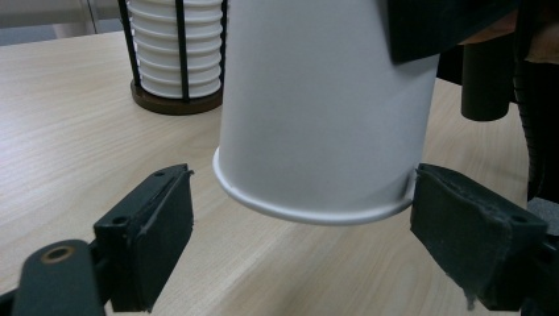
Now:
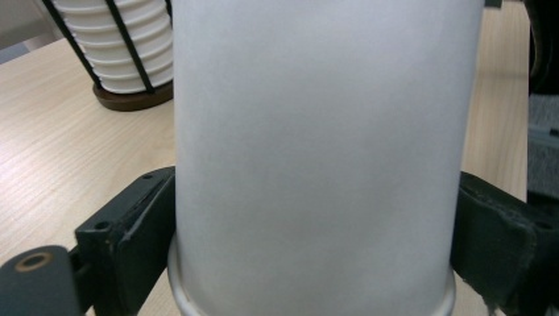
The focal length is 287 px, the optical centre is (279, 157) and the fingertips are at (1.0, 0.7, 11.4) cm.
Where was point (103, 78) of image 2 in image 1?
[144, 77]
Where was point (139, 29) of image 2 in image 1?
[195, 44]
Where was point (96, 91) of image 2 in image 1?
[134, 87]
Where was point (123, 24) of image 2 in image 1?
[184, 36]
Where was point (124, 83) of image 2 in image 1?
[163, 87]
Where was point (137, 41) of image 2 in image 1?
[191, 54]
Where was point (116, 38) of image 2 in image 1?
[172, 47]
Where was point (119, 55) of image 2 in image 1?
[168, 62]
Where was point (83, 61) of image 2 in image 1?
[132, 58]
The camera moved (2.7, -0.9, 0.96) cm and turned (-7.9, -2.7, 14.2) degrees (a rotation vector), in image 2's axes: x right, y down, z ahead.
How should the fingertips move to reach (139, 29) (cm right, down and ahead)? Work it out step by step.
Same point in image 1: (195, 44)
Lens distortion: small
With the camera's turn undone = (195, 44) rotated by (7.9, 2.7, -14.2) degrees = (174, 22)
Disparity in x = 174 - 139 = 35 px
Pixels from centre = 174 - 279 = -105 px
Depth = (focal length * move right - pixels from centre * move ahead) / disparity = (287 * 2.7 - (-105) * 0.96) / 35 = (774.9 - (-100.8)) / 35 = 875.7 / 35 = 25.0 cm
Right of the camera ≈ -12.4 cm
Down from the camera ≈ -11.3 cm
Offset = (right, down, depth) - fingertips = (-12.4, -11.3, 25.0) - (1.0, 0.7, 11.4) = (-13.4, -12.0, 13.6) cm
Is that point where the fingertips would close? no
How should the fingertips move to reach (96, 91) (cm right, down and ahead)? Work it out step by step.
Same point in image 1: (134, 87)
Lens distortion: small
With the camera's turn undone = (134, 87) rotated by (7.9, 2.7, -14.2) degrees = (128, 83)
Disparity in x = 128 - 96 = 32 px
Pixels from centre = 128 - 279 = -151 px
Depth = (focal length * move right - pixels from centre * move ahead) / disparity = (287 * 2.7 - (-151) * 0.96) / 32 = (774.9 - (-144.96)) / 32 = 919.86 / 32 = 28.7 cm
Right of the camera ≈ -18.4 cm
Down from the camera ≈ -6.7 cm
Offset = (right, down, depth) - fingertips = (-18.4, -6.7, 28.7) - (1.0, 0.7, 11.4) = (-19.4, -7.4, 17.3) cm
Is that point where the fingertips would close? no
